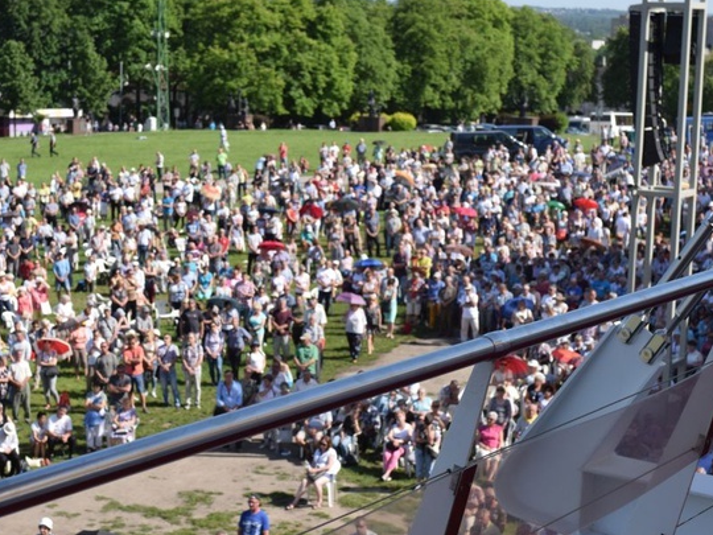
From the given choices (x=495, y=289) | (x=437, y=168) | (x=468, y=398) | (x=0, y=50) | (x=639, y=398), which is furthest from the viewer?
(x=0, y=50)

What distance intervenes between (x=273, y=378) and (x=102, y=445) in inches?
96.2

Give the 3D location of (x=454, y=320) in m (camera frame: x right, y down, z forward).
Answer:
(1.91, 1.03, 26.20)

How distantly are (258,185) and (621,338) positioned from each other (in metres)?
38.7

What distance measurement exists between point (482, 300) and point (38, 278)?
8.59 metres

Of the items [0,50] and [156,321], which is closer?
[156,321]

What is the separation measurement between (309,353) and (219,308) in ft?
11.4

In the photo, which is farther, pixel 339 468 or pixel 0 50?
pixel 0 50

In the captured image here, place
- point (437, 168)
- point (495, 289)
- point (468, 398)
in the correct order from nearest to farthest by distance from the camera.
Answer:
point (468, 398), point (495, 289), point (437, 168)

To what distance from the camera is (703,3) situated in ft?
40.5

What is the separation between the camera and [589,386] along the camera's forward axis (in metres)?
4.30

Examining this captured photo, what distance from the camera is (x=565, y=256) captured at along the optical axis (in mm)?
28236

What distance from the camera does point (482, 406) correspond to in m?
2.56

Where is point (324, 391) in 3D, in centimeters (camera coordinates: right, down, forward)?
(-5, 20, 218)

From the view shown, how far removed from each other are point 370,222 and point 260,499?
103 ft

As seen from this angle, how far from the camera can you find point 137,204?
119ft

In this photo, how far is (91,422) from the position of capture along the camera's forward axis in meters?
17.2

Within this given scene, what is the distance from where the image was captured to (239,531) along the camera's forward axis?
98.8 inches

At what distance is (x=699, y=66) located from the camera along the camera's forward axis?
12.7m

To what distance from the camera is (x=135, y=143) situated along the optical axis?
68.1 meters

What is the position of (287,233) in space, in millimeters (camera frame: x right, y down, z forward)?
(-1885, -934, 36627)

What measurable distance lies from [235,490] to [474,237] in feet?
103
